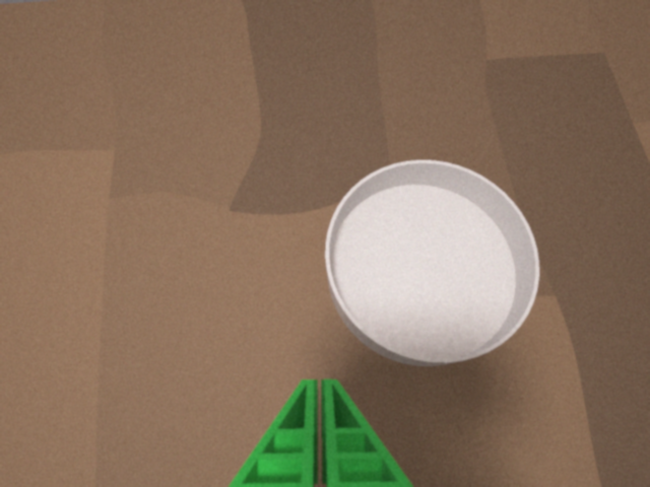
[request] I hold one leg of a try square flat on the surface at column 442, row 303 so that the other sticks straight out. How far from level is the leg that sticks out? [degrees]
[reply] 90 deg
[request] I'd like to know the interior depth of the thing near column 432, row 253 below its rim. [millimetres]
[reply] 16 mm
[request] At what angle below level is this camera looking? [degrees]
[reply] 69 deg
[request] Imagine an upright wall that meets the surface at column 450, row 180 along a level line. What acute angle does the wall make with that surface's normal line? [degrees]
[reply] 87 deg
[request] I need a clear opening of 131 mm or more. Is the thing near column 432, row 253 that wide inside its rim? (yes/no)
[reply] No
